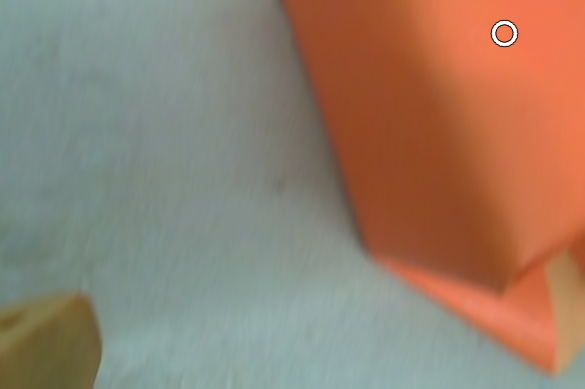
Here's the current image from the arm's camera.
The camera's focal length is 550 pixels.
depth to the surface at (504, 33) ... 143 millimetres
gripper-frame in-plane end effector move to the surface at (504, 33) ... Right by 37 millimetres; up by 28 millimetres
